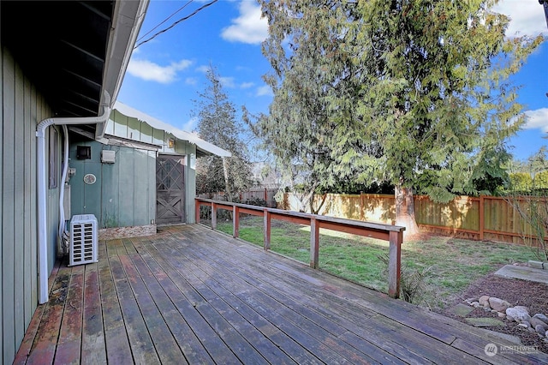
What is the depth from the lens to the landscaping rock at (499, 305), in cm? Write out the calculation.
Opposite edges: (488, 298), (511, 306)
True size across the line of sight: about 28.9 cm
Size in the image = sqrt((511 - 488)^2 + (306 - 298)^2) = 24 px
Focal length: about 260 px
Depth = focal length * true size / size in the image = 260 * 28.9 / 24 = 313.1 cm
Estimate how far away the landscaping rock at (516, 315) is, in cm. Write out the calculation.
Opposite edges: (506, 314), (529, 314)
True size across the line of sight: about 26.8 cm
Size in the image = 529 - 506 = 23 px
Depth = focal length * true size / size in the image = 260 * 26.8 / 23 = 303.0 cm
